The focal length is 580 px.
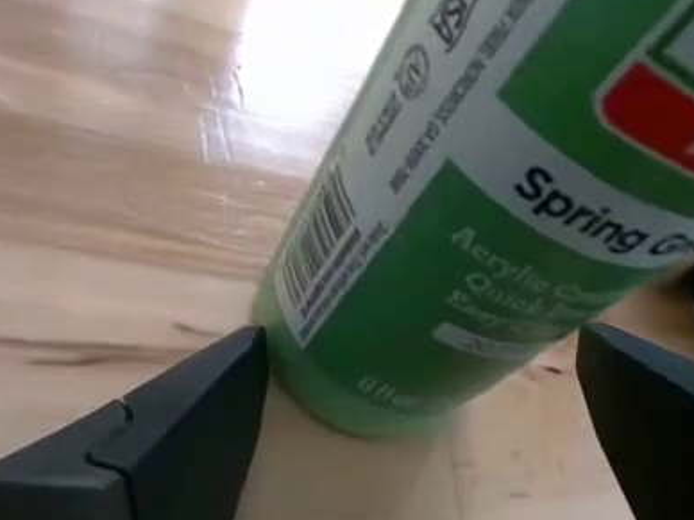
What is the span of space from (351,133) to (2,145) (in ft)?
0.221

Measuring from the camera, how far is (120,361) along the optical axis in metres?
0.098

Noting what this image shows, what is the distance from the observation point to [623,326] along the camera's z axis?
0.516ft

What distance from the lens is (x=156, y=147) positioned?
4.78 inches

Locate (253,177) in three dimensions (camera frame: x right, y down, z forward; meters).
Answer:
(-0.020, -0.018, 0.129)

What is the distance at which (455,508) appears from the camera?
0.108m

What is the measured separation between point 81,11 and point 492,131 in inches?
4.35

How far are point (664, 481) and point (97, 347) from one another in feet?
0.290

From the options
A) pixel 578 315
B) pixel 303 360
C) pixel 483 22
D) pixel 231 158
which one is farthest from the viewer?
pixel 231 158

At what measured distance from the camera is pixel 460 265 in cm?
7.5

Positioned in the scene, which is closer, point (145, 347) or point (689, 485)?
point (689, 485)

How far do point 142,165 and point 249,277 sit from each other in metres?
0.031

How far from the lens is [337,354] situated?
9.7 cm

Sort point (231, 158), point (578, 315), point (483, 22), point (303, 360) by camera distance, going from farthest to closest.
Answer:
1. point (231, 158)
2. point (303, 360)
3. point (578, 315)
4. point (483, 22)

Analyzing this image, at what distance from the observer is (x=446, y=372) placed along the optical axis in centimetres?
9.2

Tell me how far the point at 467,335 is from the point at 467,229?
1.9 centimetres

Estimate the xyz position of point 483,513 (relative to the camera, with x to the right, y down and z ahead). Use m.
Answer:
(0.026, 0.049, 0.110)

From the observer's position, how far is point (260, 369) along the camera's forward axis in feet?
0.330

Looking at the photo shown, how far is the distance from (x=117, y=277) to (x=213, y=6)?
0.085 metres

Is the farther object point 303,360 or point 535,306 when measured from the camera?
point 303,360

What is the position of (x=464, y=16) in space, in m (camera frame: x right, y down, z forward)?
(0.013, -0.027, 0.063)

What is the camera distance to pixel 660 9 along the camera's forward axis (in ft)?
0.161

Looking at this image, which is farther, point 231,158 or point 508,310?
point 231,158
